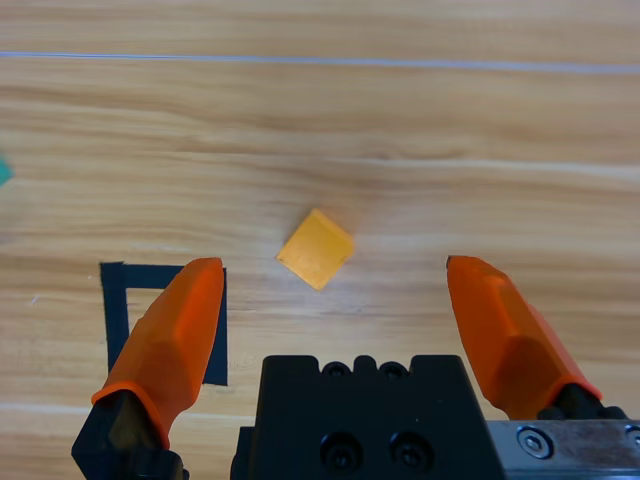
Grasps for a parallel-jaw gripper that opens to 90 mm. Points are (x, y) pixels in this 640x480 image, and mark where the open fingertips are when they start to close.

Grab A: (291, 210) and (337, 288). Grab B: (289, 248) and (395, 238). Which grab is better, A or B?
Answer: A

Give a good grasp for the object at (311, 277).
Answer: [[285, 219], [347, 275]]

